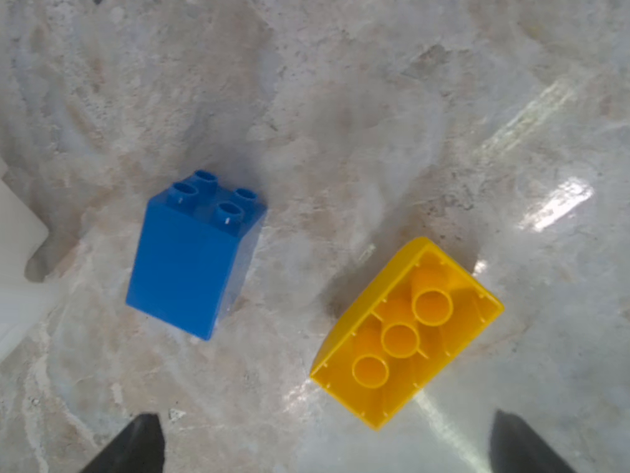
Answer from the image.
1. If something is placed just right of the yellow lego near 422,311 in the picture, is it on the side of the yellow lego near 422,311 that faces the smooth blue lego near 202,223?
no
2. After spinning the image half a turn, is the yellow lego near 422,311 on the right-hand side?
no
